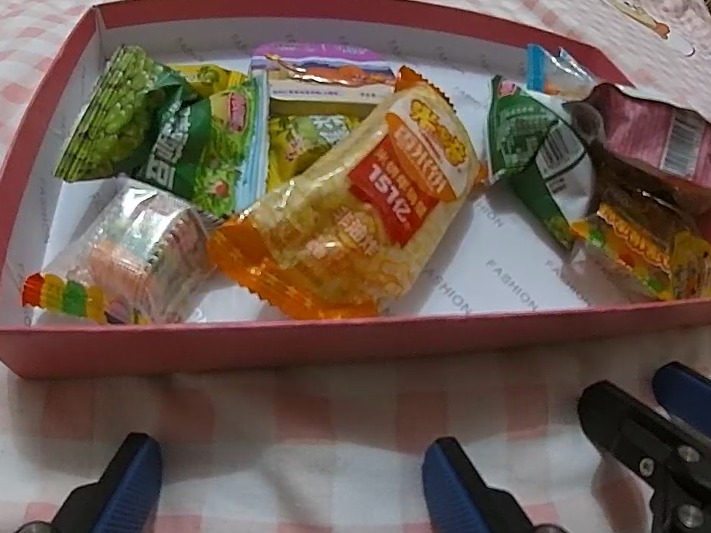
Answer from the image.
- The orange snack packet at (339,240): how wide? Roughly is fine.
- about 4 centimeters
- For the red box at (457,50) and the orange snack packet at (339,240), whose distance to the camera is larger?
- the red box
